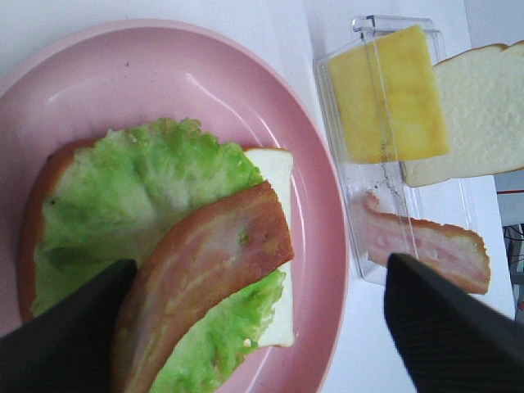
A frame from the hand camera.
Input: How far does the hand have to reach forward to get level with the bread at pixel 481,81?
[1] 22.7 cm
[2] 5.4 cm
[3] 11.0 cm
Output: [1] 22.7 cm
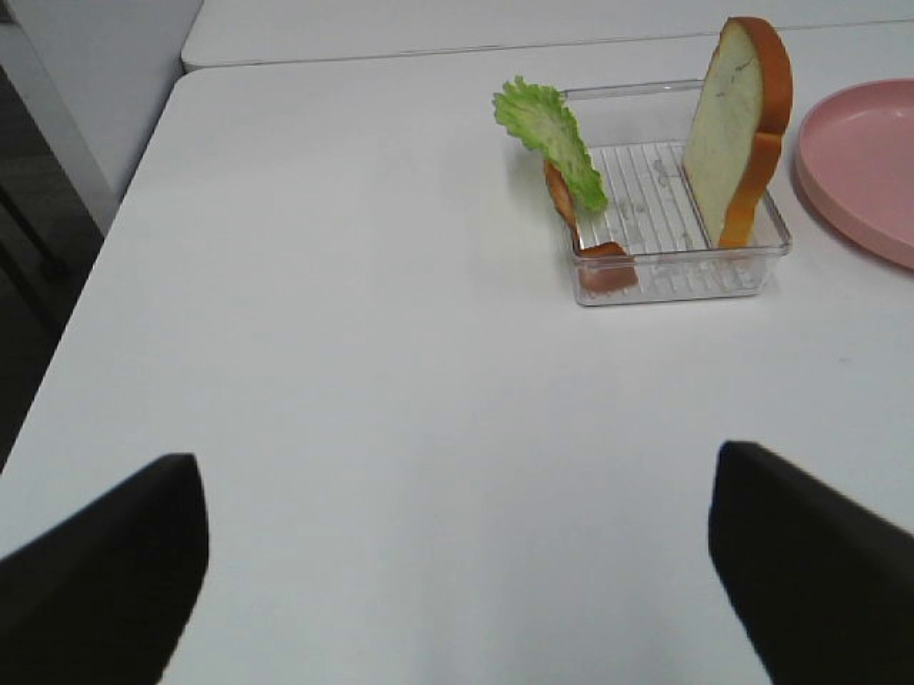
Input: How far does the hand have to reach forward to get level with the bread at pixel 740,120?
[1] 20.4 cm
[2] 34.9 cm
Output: [2] 34.9 cm
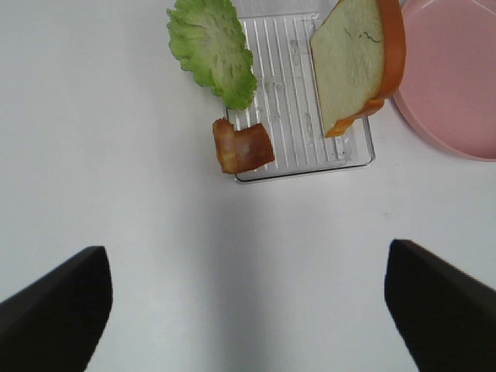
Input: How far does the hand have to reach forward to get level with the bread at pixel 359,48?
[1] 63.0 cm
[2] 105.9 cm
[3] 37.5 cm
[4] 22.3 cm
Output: [4] 22.3 cm
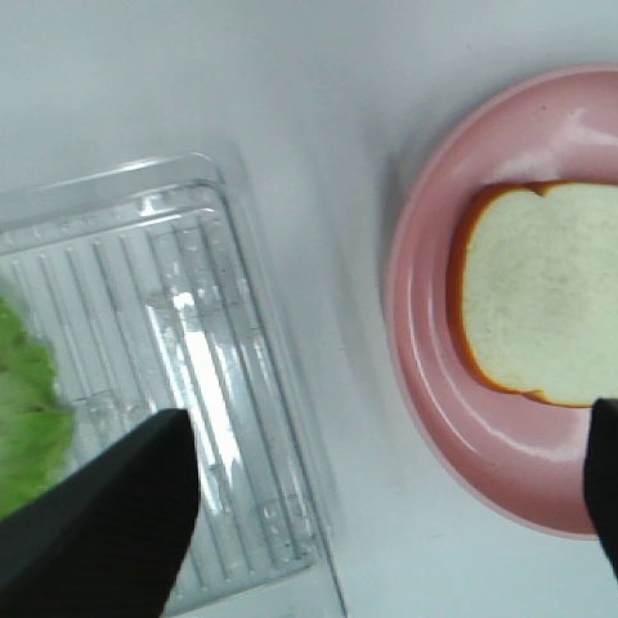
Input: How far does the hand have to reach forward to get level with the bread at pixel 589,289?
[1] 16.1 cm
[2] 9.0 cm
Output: [1] 16.1 cm
